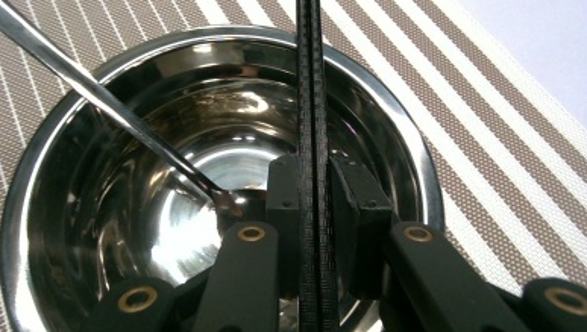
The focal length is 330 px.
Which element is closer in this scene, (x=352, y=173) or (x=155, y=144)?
(x=352, y=173)

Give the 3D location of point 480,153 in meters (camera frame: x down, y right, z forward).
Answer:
(-0.006, 0.097, 0.174)

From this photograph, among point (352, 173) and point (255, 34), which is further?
point (255, 34)

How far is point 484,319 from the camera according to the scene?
50mm

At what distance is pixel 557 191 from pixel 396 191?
4.29 inches

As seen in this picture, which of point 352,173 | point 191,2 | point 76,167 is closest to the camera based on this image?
point 352,173

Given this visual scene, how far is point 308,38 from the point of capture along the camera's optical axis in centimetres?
10.5

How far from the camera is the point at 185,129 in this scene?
0.146 meters

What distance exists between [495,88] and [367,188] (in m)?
0.156

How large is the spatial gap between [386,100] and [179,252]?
0.344 ft

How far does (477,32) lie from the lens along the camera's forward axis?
8.12 inches

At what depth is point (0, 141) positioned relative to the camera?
157 mm

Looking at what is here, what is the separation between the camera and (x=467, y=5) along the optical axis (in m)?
0.215

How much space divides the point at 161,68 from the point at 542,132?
196 millimetres

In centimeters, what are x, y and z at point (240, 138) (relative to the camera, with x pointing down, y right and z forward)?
(-1.3, -2.5, 15.5)

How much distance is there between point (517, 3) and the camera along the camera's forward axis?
8.61 inches

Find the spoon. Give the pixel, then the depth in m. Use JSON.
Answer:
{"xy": [106, 108], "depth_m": 0.114}

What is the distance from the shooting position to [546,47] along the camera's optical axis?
0.676 feet

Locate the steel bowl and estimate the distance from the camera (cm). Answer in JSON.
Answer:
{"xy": [61, 232], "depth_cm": 10.5}
